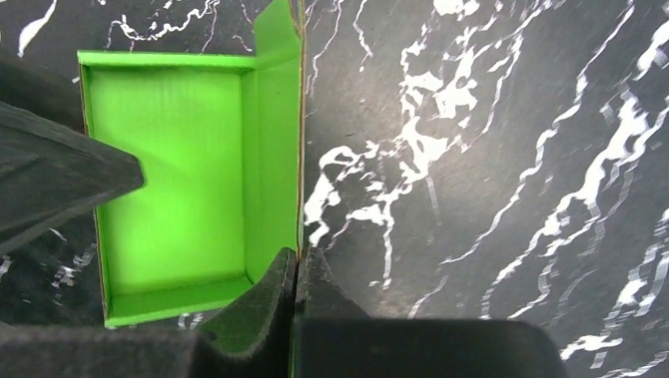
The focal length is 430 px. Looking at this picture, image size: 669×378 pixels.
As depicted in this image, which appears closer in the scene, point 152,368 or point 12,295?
point 152,368

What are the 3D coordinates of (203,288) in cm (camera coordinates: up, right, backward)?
(-5.6, -7.4, -23.9)

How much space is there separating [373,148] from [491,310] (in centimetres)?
12.5

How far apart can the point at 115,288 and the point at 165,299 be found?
1.03 inches

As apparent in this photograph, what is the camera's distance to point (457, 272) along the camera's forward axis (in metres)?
0.266

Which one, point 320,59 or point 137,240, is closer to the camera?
point 137,240

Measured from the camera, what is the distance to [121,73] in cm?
20.6

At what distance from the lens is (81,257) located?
26.3 cm

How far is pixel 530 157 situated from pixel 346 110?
0.112 metres

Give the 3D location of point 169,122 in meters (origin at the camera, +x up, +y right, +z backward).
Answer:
(0.034, -0.085, -0.220)

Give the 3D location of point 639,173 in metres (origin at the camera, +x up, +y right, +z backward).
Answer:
(0.009, 0.180, -0.260)

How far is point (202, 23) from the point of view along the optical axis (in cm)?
24.8

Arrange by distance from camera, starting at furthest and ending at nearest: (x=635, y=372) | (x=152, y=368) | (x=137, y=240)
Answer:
(x=635, y=372)
(x=137, y=240)
(x=152, y=368)

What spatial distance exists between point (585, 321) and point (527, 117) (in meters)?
0.133

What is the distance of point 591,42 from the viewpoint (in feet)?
0.824

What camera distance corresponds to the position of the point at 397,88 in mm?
253

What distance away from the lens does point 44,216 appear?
0.141 metres

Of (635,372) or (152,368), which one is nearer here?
(152,368)

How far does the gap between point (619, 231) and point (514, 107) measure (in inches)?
3.94

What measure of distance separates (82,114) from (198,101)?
0.181ft

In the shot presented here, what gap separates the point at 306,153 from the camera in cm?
25.7

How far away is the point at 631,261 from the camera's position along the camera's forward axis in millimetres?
266

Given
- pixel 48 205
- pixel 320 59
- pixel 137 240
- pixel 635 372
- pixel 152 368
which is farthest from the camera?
pixel 635 372
